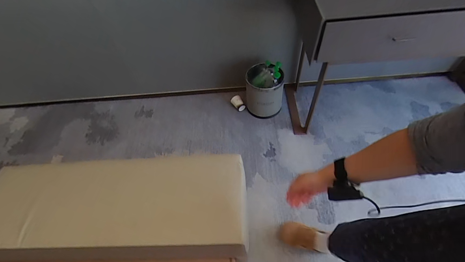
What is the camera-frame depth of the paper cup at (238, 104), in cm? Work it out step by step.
Opposite edges: (233, 96), (242, 111)
True size across the line of sight ~ 11.7 cm
Apparent size = sqrt((242 - 233)**2 + (111 - 96)**2) = 17 px
Focal length ~ 230 px
Depth = focal length * true size / apparent size = 230 * 11.7 / 17 = 158.3 cm
